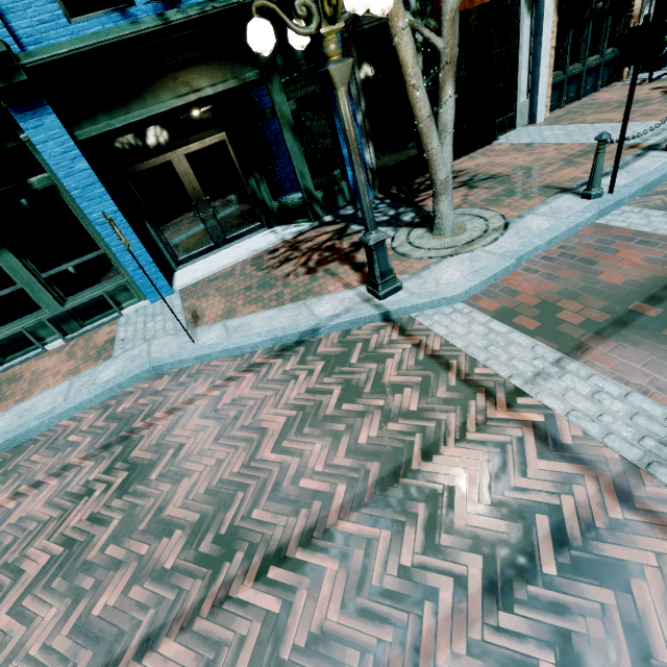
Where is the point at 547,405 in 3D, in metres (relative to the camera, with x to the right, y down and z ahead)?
(1.84, 0.62, 2.87)

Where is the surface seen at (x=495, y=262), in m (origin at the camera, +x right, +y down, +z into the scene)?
(2.19, -0.96, 4.50)

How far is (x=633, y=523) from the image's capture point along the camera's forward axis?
2.11 metres

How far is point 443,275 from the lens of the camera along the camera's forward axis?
15.2ft

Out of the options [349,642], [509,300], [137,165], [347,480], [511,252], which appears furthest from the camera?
[137,165]

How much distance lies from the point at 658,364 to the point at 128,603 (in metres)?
4.77

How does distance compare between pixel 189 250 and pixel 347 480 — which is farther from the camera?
pixel 189 250

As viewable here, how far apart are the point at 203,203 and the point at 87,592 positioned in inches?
274

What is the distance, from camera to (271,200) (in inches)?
313

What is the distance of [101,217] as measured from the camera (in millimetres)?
5863

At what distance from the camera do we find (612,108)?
8.33 meters

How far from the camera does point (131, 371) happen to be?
497 centimetres

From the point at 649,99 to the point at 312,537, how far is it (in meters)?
12.0

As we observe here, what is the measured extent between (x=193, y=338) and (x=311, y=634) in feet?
13.7

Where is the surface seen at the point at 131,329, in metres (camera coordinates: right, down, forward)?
(-3.72, -0.07, 6.15)

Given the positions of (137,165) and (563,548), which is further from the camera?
(137,165)

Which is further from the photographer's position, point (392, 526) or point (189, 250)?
point (189, 250)

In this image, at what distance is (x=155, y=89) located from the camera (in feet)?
18.3

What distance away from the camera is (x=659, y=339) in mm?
3061

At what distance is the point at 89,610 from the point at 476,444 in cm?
338

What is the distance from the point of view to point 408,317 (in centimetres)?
437

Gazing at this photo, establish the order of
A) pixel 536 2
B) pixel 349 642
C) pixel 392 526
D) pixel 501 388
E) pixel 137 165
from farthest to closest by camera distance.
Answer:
pixel 536 2 > pixel 137 165 > pixel 501 388 > pixel 392 526 > pixel 349 642

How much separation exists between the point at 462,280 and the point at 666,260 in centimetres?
220
